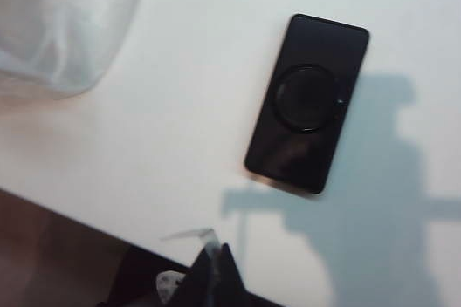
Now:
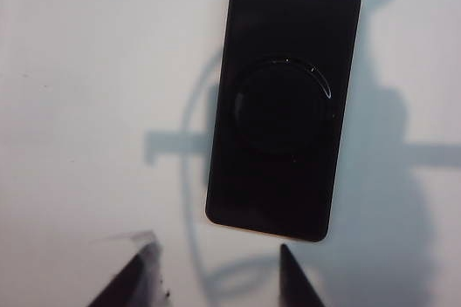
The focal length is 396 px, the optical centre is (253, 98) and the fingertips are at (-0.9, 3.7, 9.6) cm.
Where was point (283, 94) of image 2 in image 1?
[311, 88]
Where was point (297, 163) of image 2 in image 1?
[311, 135]
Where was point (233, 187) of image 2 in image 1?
[266, 145]
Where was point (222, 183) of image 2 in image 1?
[258, 142]
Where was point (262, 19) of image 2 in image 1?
[305, 40]
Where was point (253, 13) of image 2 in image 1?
[300, 36]
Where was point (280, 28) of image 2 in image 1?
[316, 47]
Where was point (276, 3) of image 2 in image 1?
[316, 32]
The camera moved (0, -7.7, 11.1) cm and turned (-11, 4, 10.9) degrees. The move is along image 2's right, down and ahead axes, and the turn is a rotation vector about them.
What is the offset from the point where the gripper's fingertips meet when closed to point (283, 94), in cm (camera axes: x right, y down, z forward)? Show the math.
In image 1: (311, 88)
Lens distortion: small
Without the rotation = (311, 88) rotated by (11, -4, -10.9) degrees = (274, 3)
Shift in y = 3 − 94 = -91 px
Pixels from centre = 3 − 98 = -95 px
Depth = (focal length × move down − pixels from centre × move ahead) ÷ shift = (396 × (-7.7) − (-95) × 11.1) ÷ (-91) = (-3049.2 − (-1054.5)) ÷ (-91) = -1994.7 ÷ (-91) = 21.9 cm
Right of the camera = (x − centre x) × depth ÷ focal length = (283 − 253) × 21.9 ÷ 396 = 1.7 cm
Down from the camera = (y − centre y) × depth ÷ focal length = (94 − 98) × 21.9 ÷ 396 = -0.2 cm
From the fingertips = (right, down, depth) − fingertips = (1.7, -0.2, 21.9) − (-0.9, 3.7, 9.6) = (2.6, -3.9, 12.3) cm
Between the fingers? no
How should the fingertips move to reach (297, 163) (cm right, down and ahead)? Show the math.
In image 1: (311, 135)
Lens distortion: small
Without the rotation = (311, 135) rotated by (11, -4, -10.9) degrees = (282, 50)
Shift in y = 50 − 163 = -113 px
Pixels from centre = 50 − 98 = -48 px
Depth = (focal length × move down − pixels from centre × move ahead) ÷ shift = (396 × (-7.7) − (-48) × 11.1) ÷ (-113) = (-3049.2 − (-532.8)) ÷ (-113) = -2516.4 ÷ (-113) = 22.3 cm
Right of the camera = (x − centre x) × depth ÷ focal length = (297 − 253) × 22.3 ÷ 396 = 2.5 cm
Down from the camera = (y − centre y) × depth ÷ focal length = (163 − 98) × 22.3 ÷ 396 = 3.7 cm
From the fingertips = (right, down, depth) − fingertips = (2.5, 3.7, 22.3) − (-0.9, 3.7, 9.6) = (3.4, 0.0, 12.7) cm
Between the fingers? no
